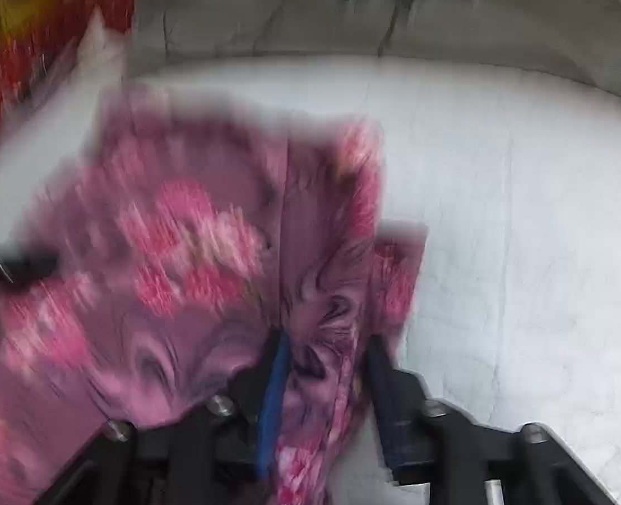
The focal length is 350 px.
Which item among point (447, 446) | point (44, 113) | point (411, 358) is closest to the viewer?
point (447, 446)

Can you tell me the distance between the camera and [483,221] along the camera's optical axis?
0.140 m

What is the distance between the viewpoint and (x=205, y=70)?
0.283 metres

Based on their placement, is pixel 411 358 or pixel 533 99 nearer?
pixel 411 358

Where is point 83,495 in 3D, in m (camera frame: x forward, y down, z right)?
(0.047, 0.050, -0.048)

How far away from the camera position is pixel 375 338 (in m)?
0.106

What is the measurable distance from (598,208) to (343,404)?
0.157 meters

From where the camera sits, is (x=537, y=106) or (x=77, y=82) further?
(x=77, y=82)

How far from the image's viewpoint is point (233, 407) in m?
0.074

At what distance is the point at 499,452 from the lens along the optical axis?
0.199 ft

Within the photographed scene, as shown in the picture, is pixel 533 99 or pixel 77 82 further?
pixel 77 82

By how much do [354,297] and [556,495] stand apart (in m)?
0.076

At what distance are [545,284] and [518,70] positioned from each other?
0.598ft

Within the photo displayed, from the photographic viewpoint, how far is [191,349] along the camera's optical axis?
11.3 centimetres

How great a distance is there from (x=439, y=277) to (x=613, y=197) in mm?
117

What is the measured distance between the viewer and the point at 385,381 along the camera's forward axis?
3.46 inches

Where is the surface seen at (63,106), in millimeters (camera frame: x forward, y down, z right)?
(384, -216, -371)

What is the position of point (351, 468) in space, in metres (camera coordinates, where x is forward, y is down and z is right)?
(0.101, 0.073, 0.013)

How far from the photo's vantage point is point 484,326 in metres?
0.116

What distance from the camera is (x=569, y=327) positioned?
0.347 ft

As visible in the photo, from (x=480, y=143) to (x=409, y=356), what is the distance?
0.401 feet

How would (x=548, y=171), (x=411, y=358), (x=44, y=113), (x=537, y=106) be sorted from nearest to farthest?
(x=411, y=358), (x=548, y=171), (x=537, y=106), (x=44, y=113)

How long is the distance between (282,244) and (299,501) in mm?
83
